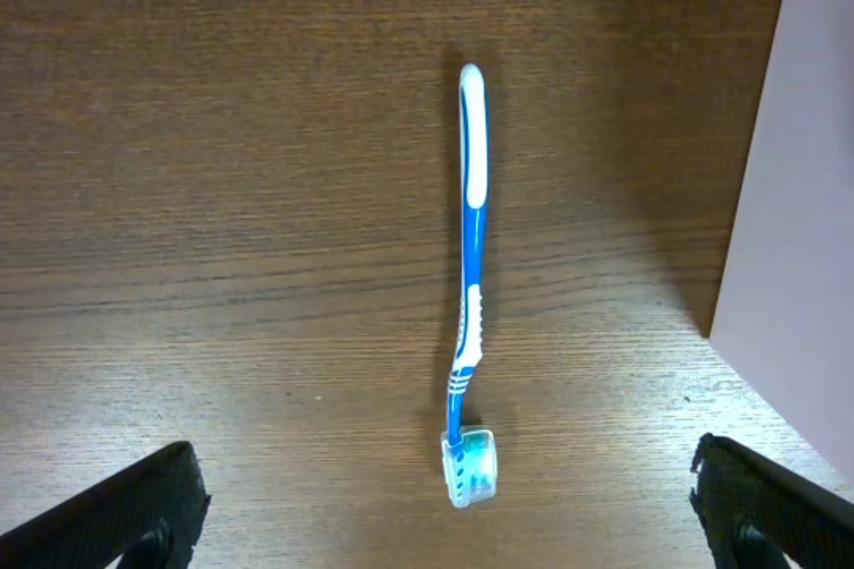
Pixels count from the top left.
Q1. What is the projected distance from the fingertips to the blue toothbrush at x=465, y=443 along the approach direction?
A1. The blue toothbrush at x=465, y=443 is 107 mm ahead.

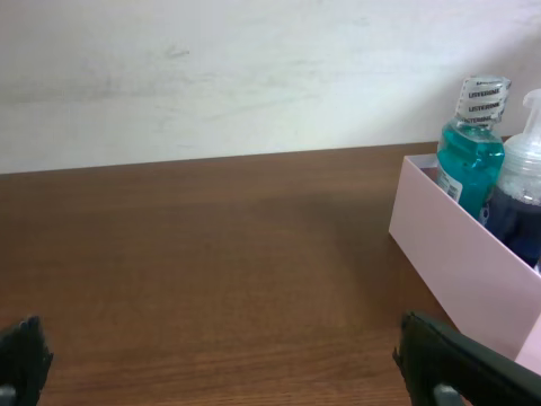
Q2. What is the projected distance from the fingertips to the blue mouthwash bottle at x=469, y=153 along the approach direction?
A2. The blue mouthwash bottle at x=469, y=153 is 212 mm ahead.

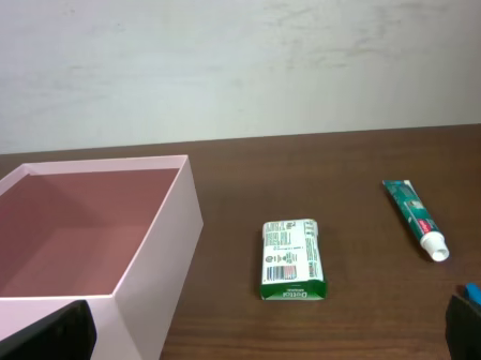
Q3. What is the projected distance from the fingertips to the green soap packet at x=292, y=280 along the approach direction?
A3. The green soap packet at x=292, y=280 is 163 mm ahead.

